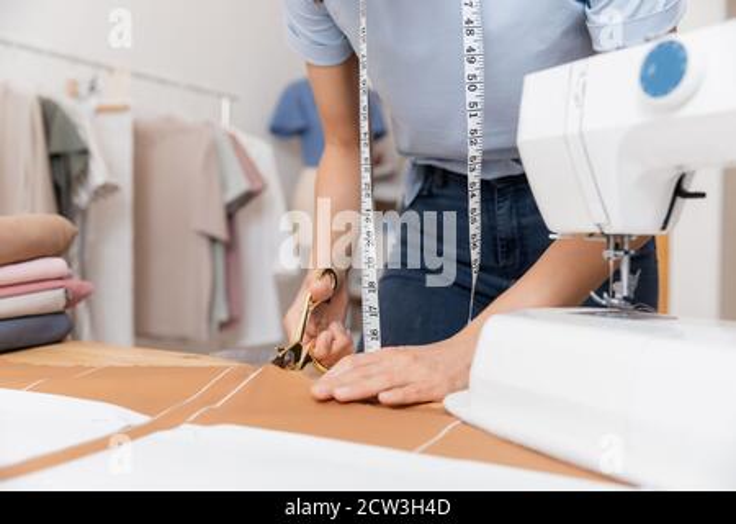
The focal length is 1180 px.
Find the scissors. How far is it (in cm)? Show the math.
Location: (296, 346)
Edge pixels: (290, 370), (327, 269)
Apparent span = sqrt((327 - 290)^2 + (370 - 269)^2) = 108 px
Real span: about 12.7 cm
Distance = focal length * real span / apparent span = 1180 * 12.7 / 108 = 138.8 cm
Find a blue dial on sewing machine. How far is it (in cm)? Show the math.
Location: (664, 69)
Edge pixels: (648, 95), (681, 43)
Apparent span = sqrt((681 - 648)^2 + (95 - 43)^2) = 62 px
Real span: about 5.6 cm
Distance = focal length * real span / apparent span = 1180 * 5.6 / 62 = 106.6 cm
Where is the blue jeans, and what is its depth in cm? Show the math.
Location: (498, 259)
Edge pixels: (380, 285), (651, 243)
Apparent span = sqrt((651 - 380)^2 + (285 - 243)^2) = 274 px
Real span: about 37.3 cm
Distance = focal length * real span / apparent span = 1180 * 37.3 / 274 = 160.6 cm
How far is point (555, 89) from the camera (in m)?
1.17
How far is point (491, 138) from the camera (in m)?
1.51
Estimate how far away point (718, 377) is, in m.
1.01
